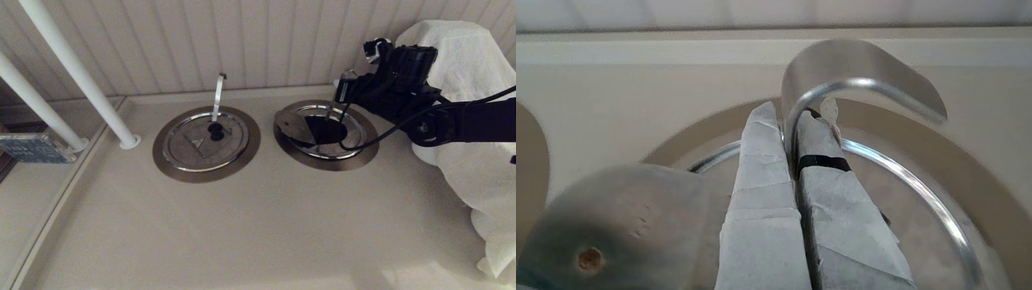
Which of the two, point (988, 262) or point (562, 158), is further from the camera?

Point (562, 158).

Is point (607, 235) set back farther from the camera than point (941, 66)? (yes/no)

No.

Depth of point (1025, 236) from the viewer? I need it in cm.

~24.2 cm.

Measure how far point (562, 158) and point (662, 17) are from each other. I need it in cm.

~16.0 cm.

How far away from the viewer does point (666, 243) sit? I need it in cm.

~23.9 cm.

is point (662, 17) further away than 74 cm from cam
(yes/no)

No.

